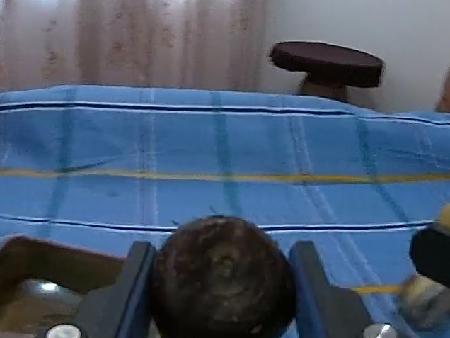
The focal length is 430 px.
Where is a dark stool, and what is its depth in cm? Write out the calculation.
Position in the image: (331, 67)
Edges: (270, 60), (380, 81)
Size in pixels = √((380 − 270)² + (81 − 60)²) = 112 px
Actual size ≈ 57.1 cm
Distance from the camera = focal length × actual size ÷ size in pixels = 430 × 57.1 ÷ 112 = 219.2 cm
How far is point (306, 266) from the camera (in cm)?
10.6
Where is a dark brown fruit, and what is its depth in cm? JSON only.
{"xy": [221, 291], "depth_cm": 10.2}
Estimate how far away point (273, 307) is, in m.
0.102
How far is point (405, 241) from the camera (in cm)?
34.4
